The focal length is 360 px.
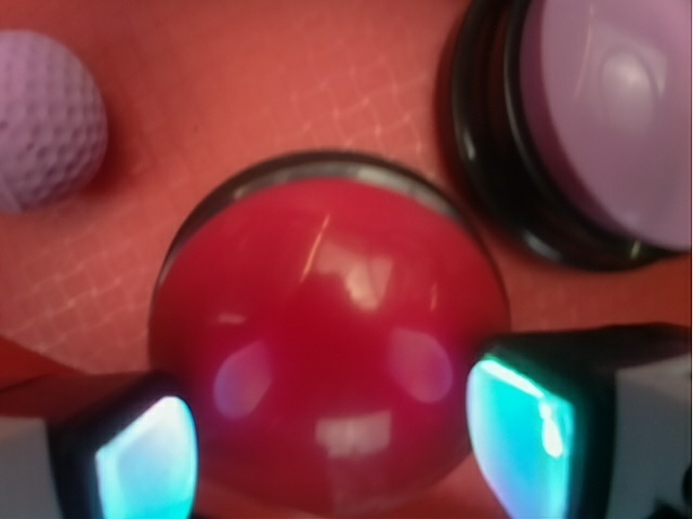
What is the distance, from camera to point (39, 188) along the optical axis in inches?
2.63

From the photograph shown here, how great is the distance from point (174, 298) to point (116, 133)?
0.182 ft

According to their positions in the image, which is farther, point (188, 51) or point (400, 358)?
point (188, 51)

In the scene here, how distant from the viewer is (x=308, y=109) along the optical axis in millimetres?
89

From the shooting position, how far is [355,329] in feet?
0.198

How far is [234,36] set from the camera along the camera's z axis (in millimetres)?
86

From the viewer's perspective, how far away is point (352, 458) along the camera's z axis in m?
0.065

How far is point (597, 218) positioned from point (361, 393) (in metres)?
0.056

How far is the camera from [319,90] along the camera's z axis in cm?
8.8

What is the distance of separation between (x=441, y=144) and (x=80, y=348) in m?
0.113

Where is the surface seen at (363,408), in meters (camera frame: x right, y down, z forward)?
(0.006, 0.026, 0.063)

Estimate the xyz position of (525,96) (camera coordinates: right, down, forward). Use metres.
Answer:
(0.036, -0.031, 0.063)

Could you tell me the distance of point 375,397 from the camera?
6.3 centimetres

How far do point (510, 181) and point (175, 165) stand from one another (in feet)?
0.262

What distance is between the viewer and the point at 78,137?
0.225 feet

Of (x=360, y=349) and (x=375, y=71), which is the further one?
(x=375, y=71)

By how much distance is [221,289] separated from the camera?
6.1cm

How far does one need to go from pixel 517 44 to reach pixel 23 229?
127 mm

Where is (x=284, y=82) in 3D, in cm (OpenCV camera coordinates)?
(-1.1, -4.5, 8.8)

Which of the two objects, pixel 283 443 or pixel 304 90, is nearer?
pixel 283 443
